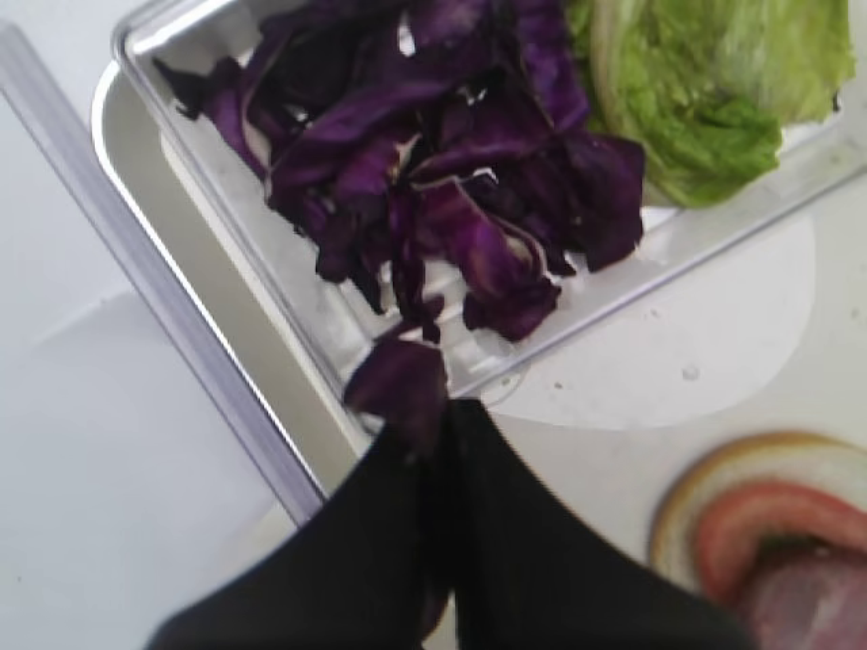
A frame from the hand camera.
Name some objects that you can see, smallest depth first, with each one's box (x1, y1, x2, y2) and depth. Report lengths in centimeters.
green lettuce: [568, 0, 855, 207], 20.5 cm
clear plastic container: [114, 0, 867, 397], 22.8 cm

